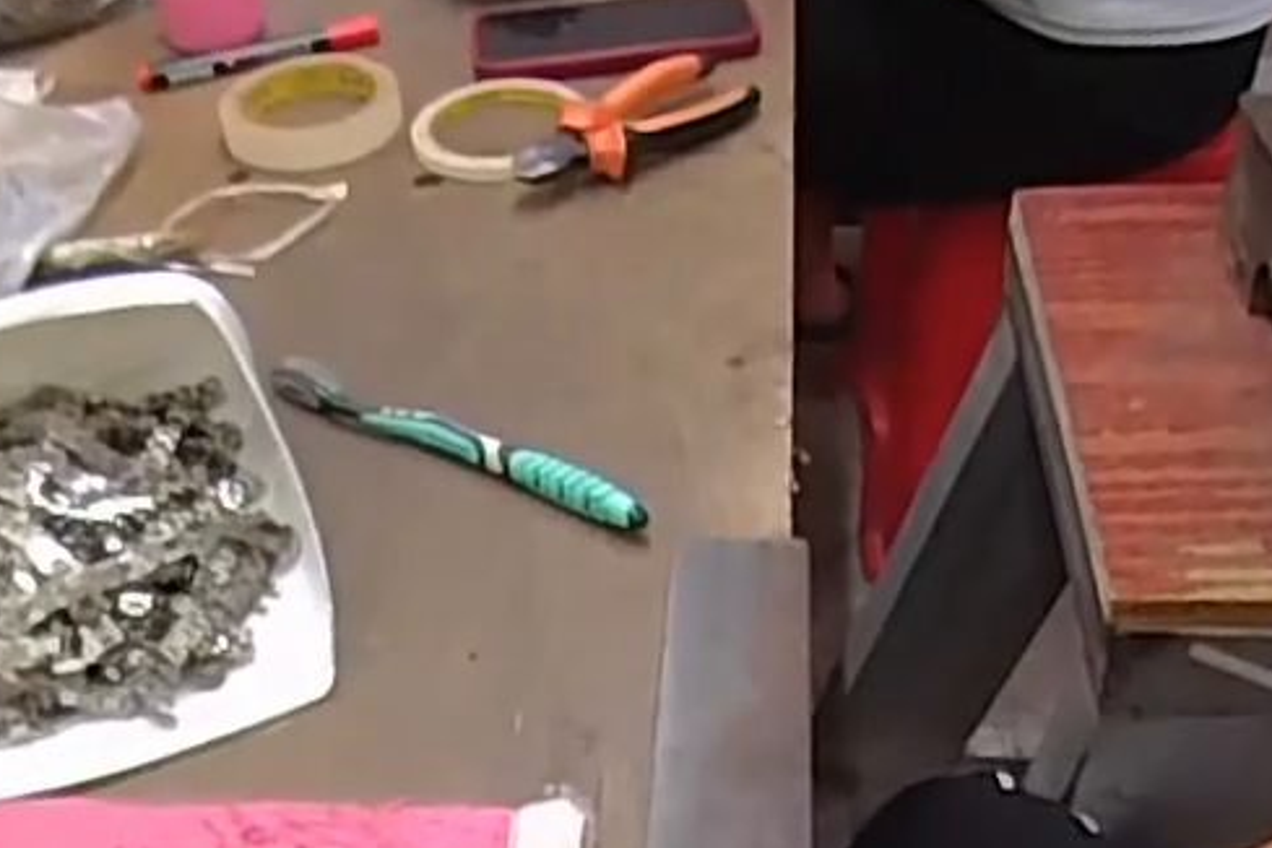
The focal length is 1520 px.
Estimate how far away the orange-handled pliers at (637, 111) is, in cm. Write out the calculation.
Opposite edges: (523, 185), (747, 85)
Real size across the view ≈ 12.8 cm
Size in pixels = sqrt((747 - 523)^2 + (185 - 85)^2) = 245 px
Depth = focal length * real size / size in pixels = 1520 * 12.8 / 245 = 79.4 cm
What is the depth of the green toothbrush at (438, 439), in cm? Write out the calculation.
Opposite edges: (273, 370), (649, 520)
Real size across the view ≈ 16.2 cm
Size in pixels = sqrt((649 - 273)^2 + (520 - 370)^2) = 405 px
Depth = focal length * real size / size in pixels = 1520 * 16.2 / 405 = 60.8 cm
